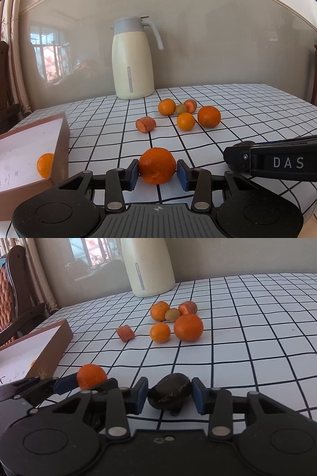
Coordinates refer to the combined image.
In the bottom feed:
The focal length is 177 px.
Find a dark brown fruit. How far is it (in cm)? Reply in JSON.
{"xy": [170, 393], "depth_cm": 12.2}
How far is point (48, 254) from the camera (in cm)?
59.4
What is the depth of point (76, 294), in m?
0.682
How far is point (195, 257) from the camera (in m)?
0.518
